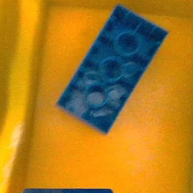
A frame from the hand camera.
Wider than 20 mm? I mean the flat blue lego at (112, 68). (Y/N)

Y

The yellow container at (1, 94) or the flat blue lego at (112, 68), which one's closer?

the yellow container

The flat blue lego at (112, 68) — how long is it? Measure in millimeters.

approximately 62 mm

